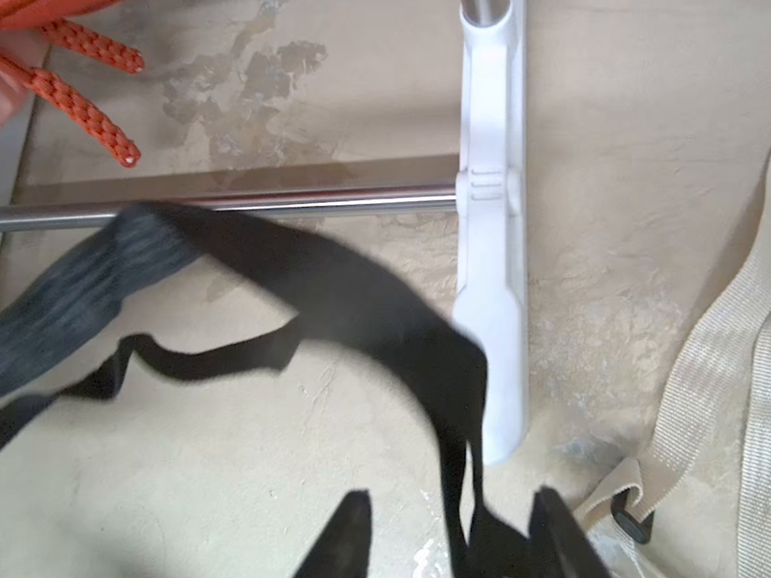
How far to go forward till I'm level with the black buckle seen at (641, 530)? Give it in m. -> Roughly 0.064 m.
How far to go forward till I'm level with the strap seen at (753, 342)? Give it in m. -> Roughly 0.118 m.
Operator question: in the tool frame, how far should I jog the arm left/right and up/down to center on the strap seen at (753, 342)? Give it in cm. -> 14.3 cm to the right; 4.1 cm down.
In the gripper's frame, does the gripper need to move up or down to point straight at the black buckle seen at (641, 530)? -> Down.
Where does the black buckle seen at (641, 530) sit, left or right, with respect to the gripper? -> Right.
